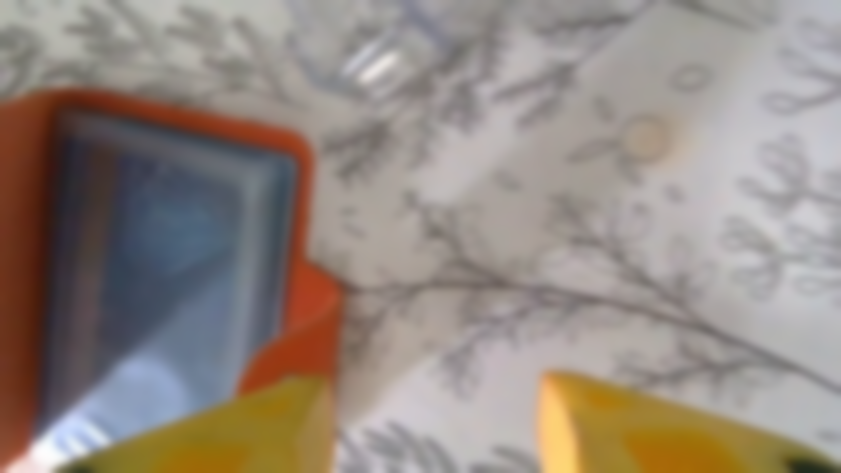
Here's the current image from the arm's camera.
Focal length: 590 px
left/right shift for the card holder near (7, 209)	10.9 centimetres left
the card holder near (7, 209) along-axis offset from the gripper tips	6.2 centimetres
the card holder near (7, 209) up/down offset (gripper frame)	0.2 centimetres up
